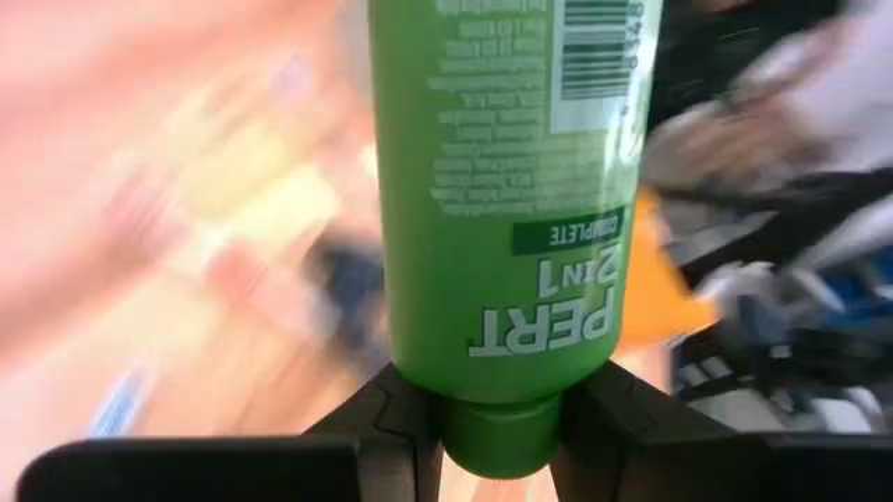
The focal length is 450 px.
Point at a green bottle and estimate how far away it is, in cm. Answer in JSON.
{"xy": [509, 181], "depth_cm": 6.7}
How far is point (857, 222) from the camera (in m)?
0.60
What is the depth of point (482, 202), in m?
0.07
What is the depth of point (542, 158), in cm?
6.7
